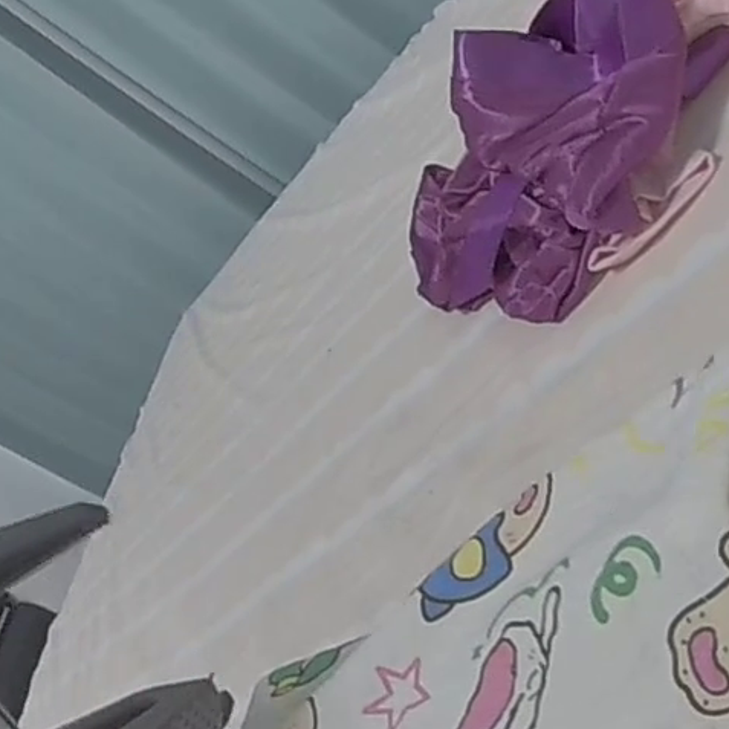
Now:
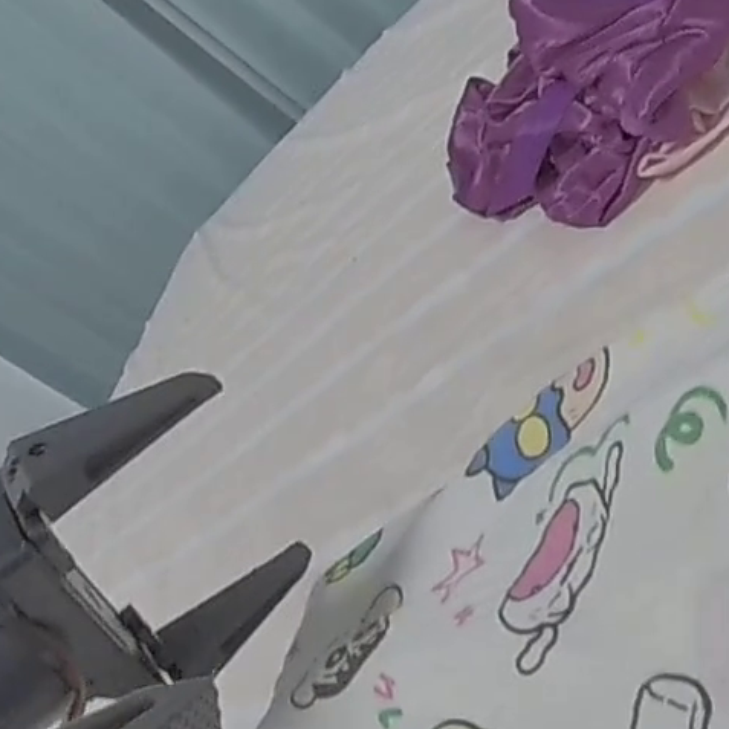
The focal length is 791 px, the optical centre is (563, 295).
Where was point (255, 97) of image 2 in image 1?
[235, 175]
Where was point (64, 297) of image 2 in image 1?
[63, 383]
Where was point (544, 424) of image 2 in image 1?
[485, 550]
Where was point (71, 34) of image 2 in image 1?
[47, 124]
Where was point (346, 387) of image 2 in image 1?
[325, 488]
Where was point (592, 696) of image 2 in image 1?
out of view
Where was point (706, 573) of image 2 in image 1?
out of view
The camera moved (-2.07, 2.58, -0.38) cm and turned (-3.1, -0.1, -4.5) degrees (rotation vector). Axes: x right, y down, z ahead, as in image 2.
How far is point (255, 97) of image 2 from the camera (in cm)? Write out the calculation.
Same point in image 1: (235, 175)
Lens distortion: too large to triangulate
Depth by eye ≈ 174.0 cm
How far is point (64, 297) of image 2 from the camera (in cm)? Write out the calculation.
Same point in image 1: (63, 383)
Lens distortion: too large to triangulate
Depth by eye ≈ 216.8 cm
